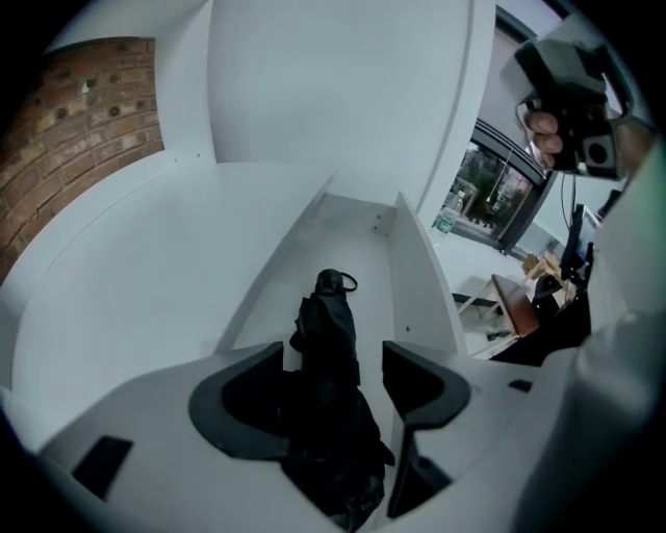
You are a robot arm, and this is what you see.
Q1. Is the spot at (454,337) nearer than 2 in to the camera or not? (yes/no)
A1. No.

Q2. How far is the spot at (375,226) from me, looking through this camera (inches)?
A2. That's 15.1 in.

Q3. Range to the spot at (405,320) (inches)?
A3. Depth: 7.8 in.

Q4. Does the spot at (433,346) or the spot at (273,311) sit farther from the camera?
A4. I'd go with the spot at (273,311).

